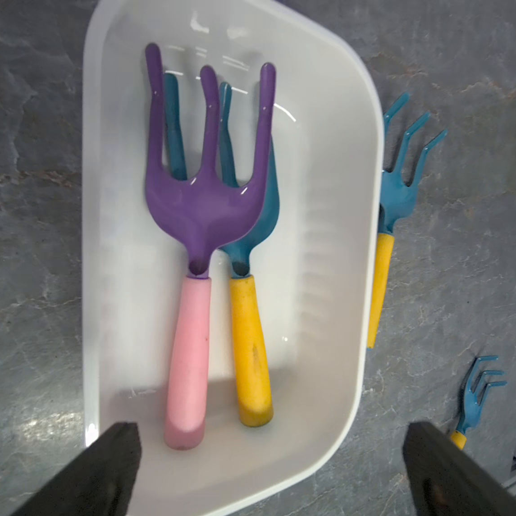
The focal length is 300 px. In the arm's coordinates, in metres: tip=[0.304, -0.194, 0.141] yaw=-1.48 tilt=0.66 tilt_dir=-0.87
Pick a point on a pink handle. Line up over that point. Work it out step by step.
Pink handle: pixel (189, 363)
Going straight down, the gripper lands at: (173, 339)
Gap right in the image ≈ 0.007 m
Gap up in the image ≈ -0.015 m
Image right, in the arm's axes = (cos(yaw), sin(yaw)) = (cos(-1.48), sin(-1.48)) = (0.091, -0.996)
Image up, in the arm's axes = (-sin(yaw), cos(yaw)) = (0.996, 0.091)
Move = gap right × image right + gap up × image up = 0.007 × (0.091, -0.996) + (-0.015) × (0.996, 0.091) = (-0.014, -0.008) m
Goal = tip + move = (0.304, -0.194) + (-0.014, -0.008) = (0.290, -0.202) m
Length of the move = √((-0.014)² + (-0.008)²) = 0.016 m
Lined up already (within 0.02 m)? 0.016 < 0.02, so yes
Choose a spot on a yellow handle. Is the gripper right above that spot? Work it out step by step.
Yellow handle: pixel (249, 346)
Going straight down, the gripper lands at: (173, 339)
Gap right in the image ≈ 0.049 m
Gap up in the image ≈ -0.013 m
Image right, in the arm's axes = (cos(yaw), sin(yaw)) = (cos(-1.48), sin(-1.48)) = (0.091, -0.996)
Image up, in the arm's axes = (-sin(yaw), cos(yaw)) = (0.996, 0.091)
Move = gap right × image right + gap up × image up = 0.049 × (0.091, -0.996) + (-0.013) × (0.996, 0.091) = (-0.008, -0.050) m
Goal = tip + move = (0.304, -0.194) + (-0.008, -0.050) = (0.296, -0.244) m
Length of the move = √((-0.008)² + (-0.050)²) = 0.051 m
Lined up (within 0.02 m)? 0.051 ≥ 0.02, so no
